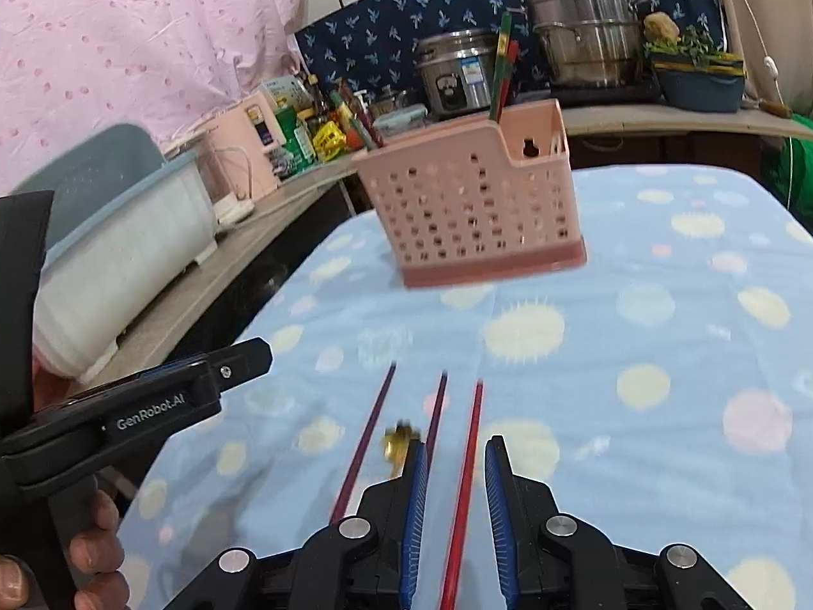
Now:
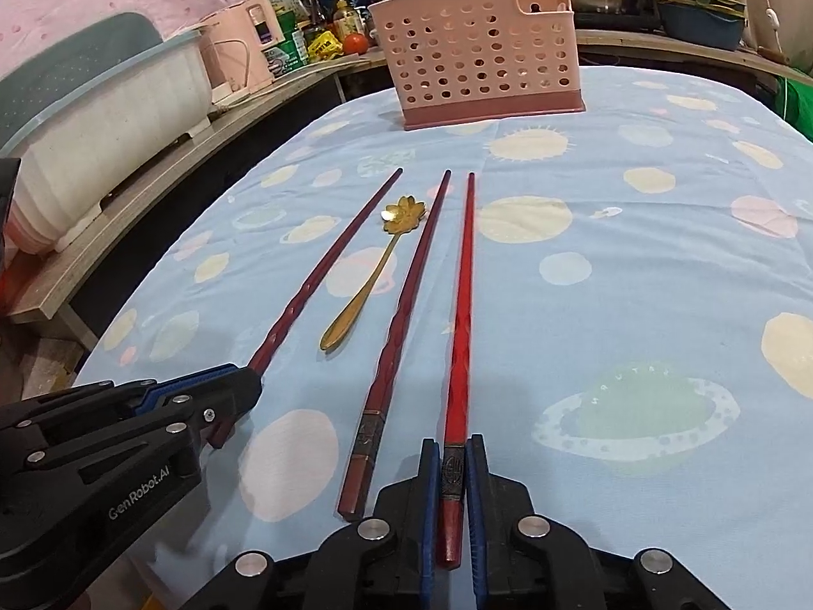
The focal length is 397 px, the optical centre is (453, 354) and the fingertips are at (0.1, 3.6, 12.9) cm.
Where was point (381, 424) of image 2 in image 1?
out of view
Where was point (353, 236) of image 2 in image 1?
[359, 469]
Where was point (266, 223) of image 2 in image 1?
[276, 412]
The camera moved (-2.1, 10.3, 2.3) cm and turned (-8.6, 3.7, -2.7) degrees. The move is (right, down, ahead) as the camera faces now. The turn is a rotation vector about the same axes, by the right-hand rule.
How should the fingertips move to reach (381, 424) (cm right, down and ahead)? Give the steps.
In image 1: out of view, so can't triangulate
Depth by eye ≈ 14.1 cm
Right of the camera = (x - centre x) × depth / focal length = (381 - 453) × 14.1 / 397 = -2.6 cm
Down from the camera = (y - centre y) × depth / focal length = (424 - 354) × 14.1 / 397 = 2.5 cm
Offset = (right, down, depth) - fingertips = (-2.6, 2.5, 14.1) - (0.1, 3.6, 12.9) = (-2.7, -1.1, 1.2) cm
Between the fingers? maybe
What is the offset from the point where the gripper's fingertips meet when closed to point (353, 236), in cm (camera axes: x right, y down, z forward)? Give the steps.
In image 1: (359, 469)
Lens distortion: small
Without the rotation = (359, 469) rotated by (8.6, -3.7, 2.7) degrees = (331, 403)
Disparity in y = 403 - 236 = 167 px
Pixels from centre = 403 - 354 = 49 px
Depth = (focal length × move down - pixels from centre × move ahead) / disparity = (397 × 10.3 - 49 × 2.3) / 167 = (4089.1 - 112.7) / 167 = 3976.4 / 167 = 23.8 cm
Right of the camera ≈ -6.4 cm
Down from the camera ≈ -7.4 cm
Offset = (right, down, depth) - fingertips = (-6.4, -7.4, 23.8) - (0.1, 3.6, 12.9) = (-6.5, -11.0, 10.9) cm
Between the fingers? no
